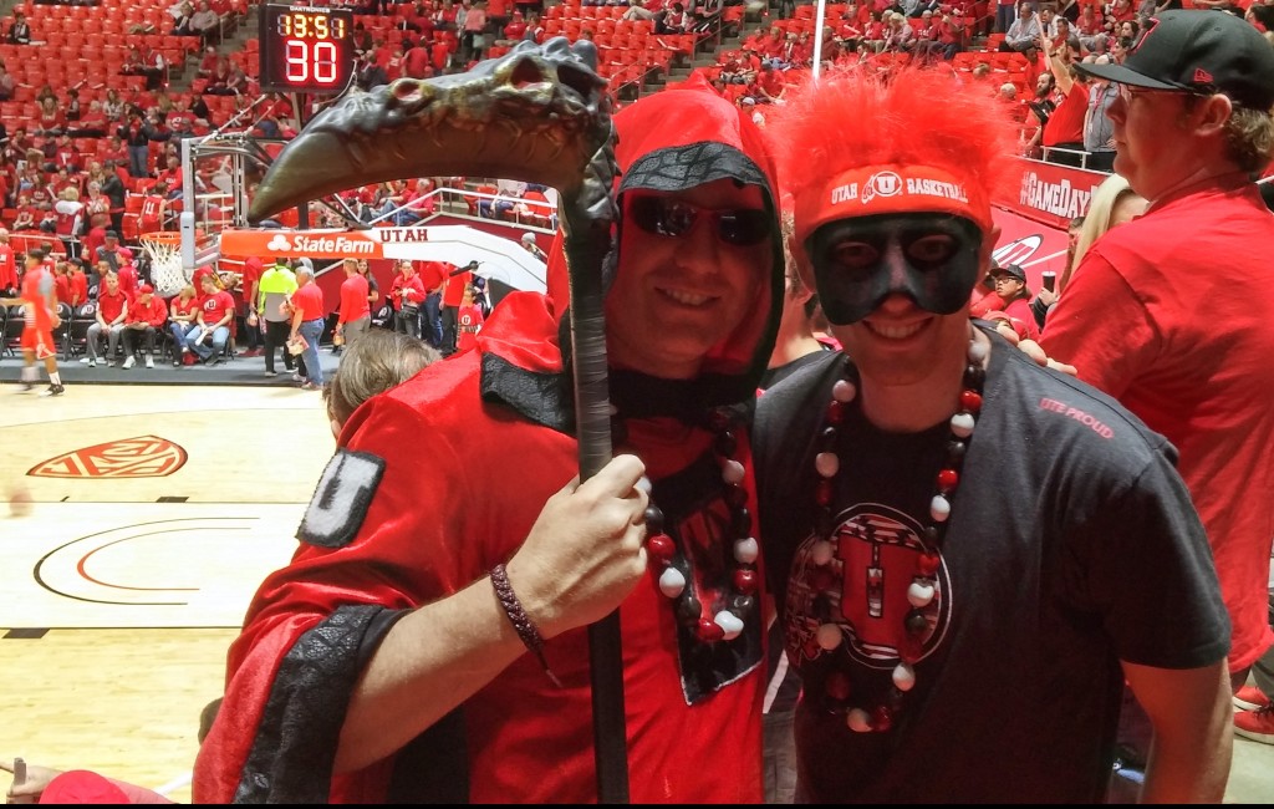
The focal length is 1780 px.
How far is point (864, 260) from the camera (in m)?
1.647
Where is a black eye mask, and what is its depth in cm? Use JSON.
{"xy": [895, 263], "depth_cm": 162.8}
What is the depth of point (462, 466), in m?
1.620
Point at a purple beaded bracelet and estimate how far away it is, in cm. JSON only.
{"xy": [520, 619], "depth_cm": 149.9}
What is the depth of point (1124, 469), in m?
1.587
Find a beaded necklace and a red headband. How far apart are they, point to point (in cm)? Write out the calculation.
Beaded necklace: at (925, 560), depth: about 164.6 cm
Red headband: at (890, 196), depth: about 163.0 cm
Difference in the image plane: about 33.8 cm
Depth difference = 164.6 - 163.0 = 1.6 cm
Distance = sqrt(difference in the image plane^2 + depth difference^2) = sqrt(33.8^2 + 1.6^2) = 33.8 cm
